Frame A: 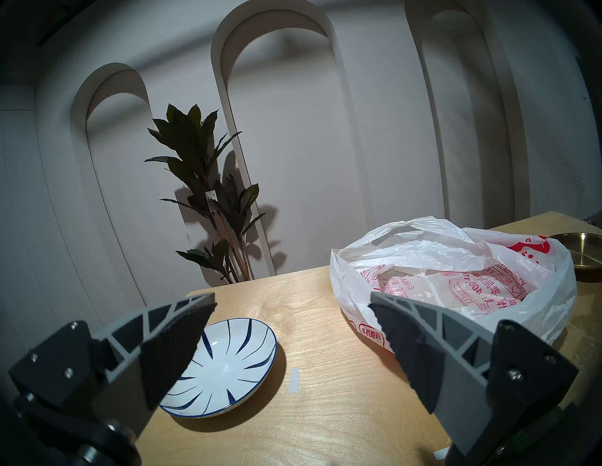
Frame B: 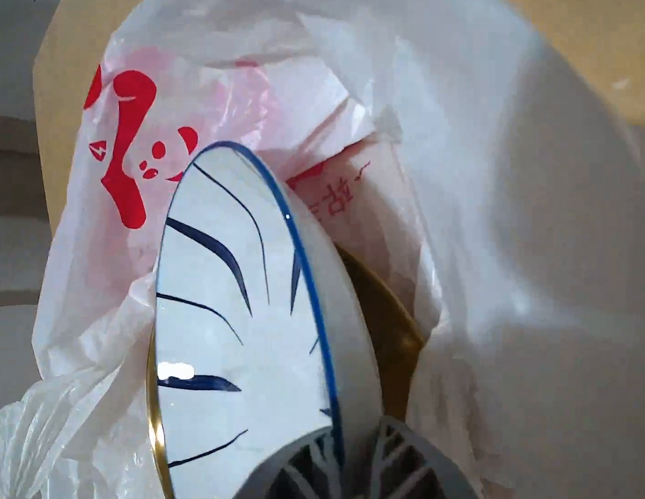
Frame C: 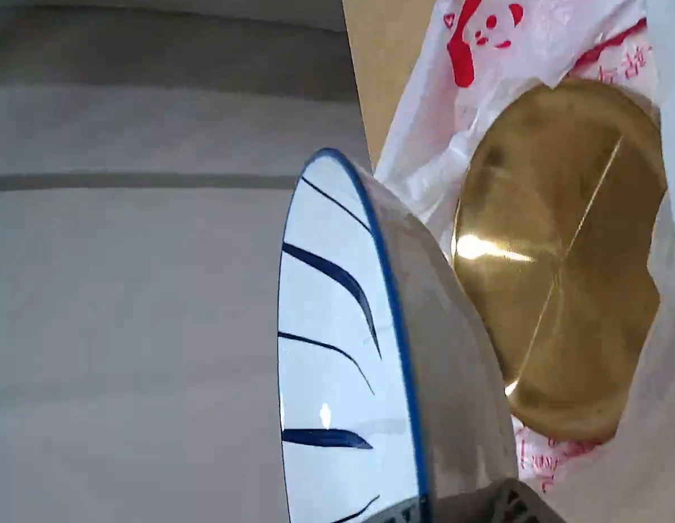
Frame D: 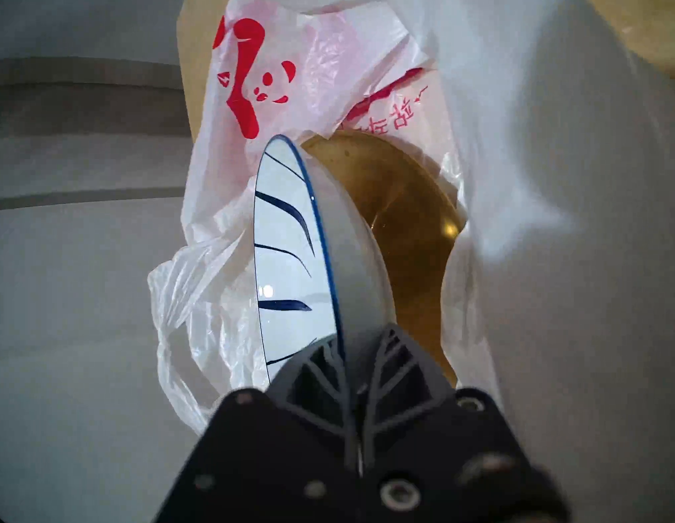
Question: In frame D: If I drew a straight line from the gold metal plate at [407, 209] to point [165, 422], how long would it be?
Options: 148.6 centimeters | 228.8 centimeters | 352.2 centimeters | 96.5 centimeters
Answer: 148.6 centimeters

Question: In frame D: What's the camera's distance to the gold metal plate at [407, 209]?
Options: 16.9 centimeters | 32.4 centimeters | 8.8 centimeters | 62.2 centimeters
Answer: 16.9 centimeters

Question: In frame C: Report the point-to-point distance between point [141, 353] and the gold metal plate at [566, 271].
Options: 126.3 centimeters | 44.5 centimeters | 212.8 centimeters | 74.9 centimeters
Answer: 126.3 centimeters

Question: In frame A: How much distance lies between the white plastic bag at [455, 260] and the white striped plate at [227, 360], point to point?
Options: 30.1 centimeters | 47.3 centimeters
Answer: 47.3 centimeters

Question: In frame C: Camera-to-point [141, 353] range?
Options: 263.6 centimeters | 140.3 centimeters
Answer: 140.3 centimeters

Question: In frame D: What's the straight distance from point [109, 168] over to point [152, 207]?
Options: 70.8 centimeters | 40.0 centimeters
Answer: 40.0 centimeters

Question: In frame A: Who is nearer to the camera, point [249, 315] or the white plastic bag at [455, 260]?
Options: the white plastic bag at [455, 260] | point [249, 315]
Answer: the white plastic bag at [455, 260]

